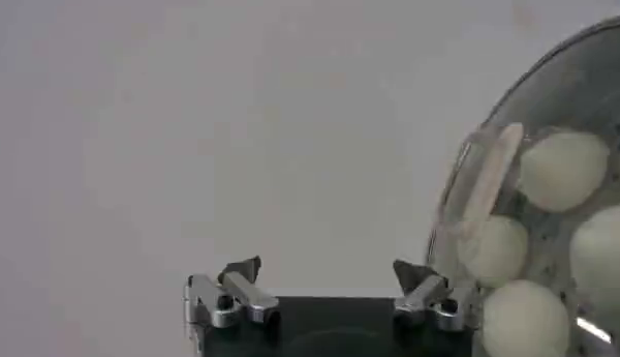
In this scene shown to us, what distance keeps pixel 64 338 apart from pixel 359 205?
2.120ft

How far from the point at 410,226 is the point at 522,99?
13.06 inches

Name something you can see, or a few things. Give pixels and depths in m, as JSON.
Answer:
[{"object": "baozi", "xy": [563, 169], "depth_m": 0.299}, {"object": "cover", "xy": [601, 61], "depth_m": 0.281}]

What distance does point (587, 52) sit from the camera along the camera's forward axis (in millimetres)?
279

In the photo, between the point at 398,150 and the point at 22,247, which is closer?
the point at 398,150

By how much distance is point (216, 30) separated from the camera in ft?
2.041

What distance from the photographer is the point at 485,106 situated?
60.0cm

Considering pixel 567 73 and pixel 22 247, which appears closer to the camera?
pixel 567 73

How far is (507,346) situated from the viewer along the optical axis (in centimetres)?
26.5

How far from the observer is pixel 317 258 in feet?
2.113

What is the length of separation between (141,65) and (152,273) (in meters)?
0.397

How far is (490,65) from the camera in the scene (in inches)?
23.45

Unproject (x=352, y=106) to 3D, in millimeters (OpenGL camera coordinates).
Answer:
(77, 130, -615)

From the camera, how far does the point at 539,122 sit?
356mm

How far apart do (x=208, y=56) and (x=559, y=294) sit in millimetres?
616

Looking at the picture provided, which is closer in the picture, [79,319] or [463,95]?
[463,95]

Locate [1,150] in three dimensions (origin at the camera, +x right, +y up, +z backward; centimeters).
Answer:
(-60.4, 5.4, -66.6)

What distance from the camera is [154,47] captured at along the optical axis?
631 millimetres
